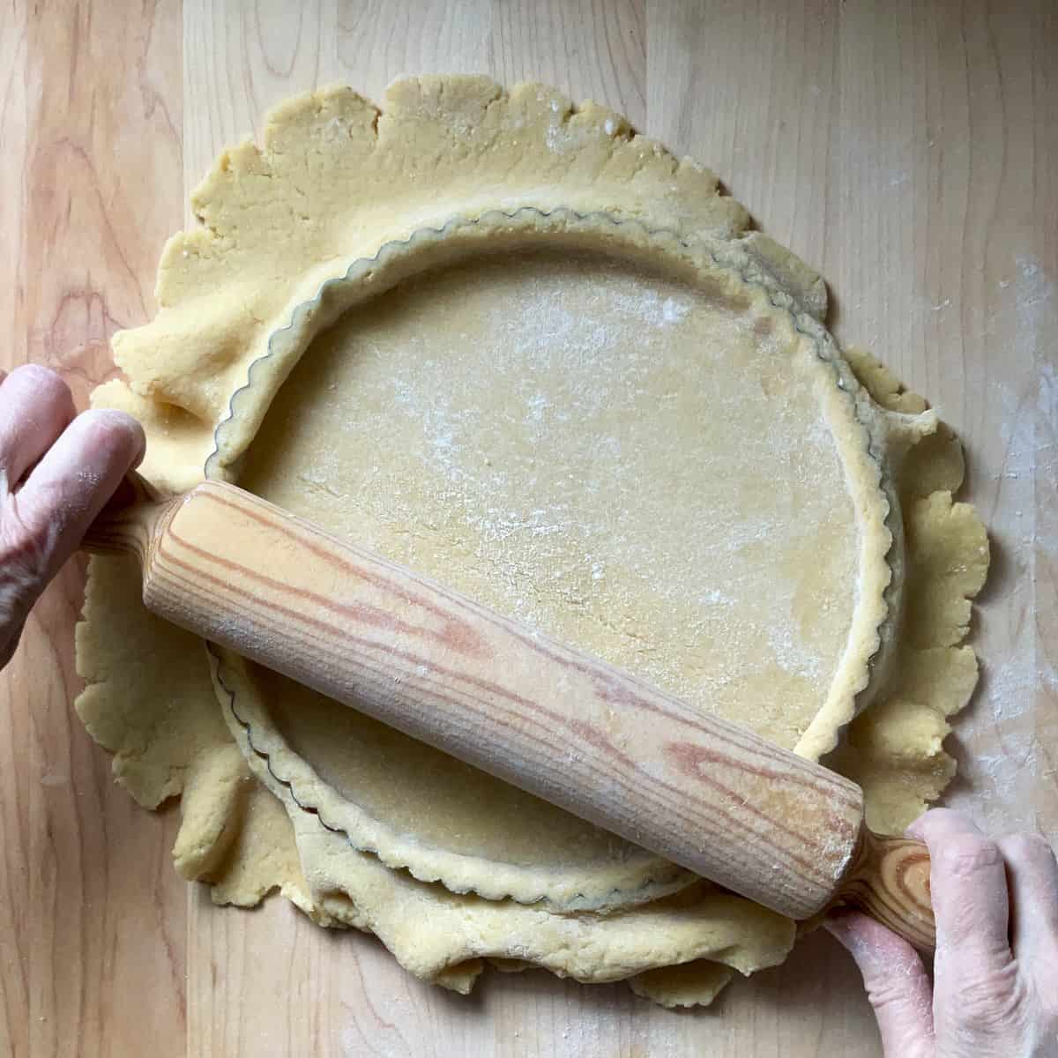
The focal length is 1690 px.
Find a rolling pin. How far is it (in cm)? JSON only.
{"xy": [517, 704], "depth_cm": 55.3}
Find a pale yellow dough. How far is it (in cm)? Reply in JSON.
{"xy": [534, 496], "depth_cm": 62.9}
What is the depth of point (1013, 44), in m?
0.661
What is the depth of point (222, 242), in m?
0.642
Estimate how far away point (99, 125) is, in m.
0.661
